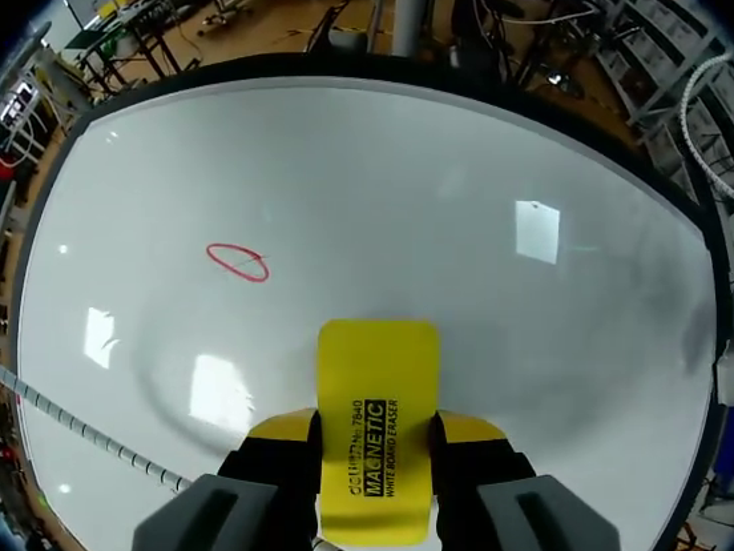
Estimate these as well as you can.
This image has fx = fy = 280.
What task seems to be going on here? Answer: Erasing a mark from a whiteboard
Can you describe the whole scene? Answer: A gripper holds a yellow magnetic whiteboard eraser over a glossy whiteboard with a red oval drawn on it. Bright patches of light reflect off the board, and a striped cable runs across its lower left. Behind it is a cluttered room with a brown floor, desks and shelves.
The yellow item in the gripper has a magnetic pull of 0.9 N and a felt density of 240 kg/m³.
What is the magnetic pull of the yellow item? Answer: 0.9 N
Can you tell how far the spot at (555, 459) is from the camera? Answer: 4.4 inches
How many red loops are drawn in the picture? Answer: There is one red loop.
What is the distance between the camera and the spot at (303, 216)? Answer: 5.9 inches
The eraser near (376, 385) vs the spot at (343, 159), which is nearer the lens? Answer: the eraser near (376, 385)
